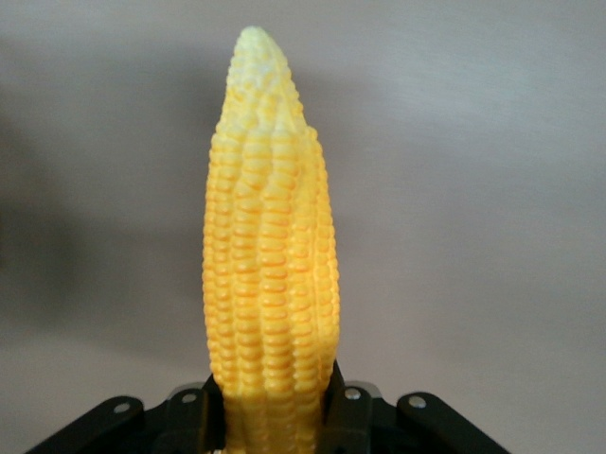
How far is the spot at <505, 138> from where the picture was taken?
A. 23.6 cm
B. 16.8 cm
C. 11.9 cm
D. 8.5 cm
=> A
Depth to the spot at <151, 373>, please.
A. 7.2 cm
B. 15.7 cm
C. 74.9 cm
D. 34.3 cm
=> D
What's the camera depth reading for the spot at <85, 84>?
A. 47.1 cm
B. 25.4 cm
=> B
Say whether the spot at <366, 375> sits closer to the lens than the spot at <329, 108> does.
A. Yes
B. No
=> B
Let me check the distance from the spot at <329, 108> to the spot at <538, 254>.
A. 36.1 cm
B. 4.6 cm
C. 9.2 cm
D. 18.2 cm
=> D
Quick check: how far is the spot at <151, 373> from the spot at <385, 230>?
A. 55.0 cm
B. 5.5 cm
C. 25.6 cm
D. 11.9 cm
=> C
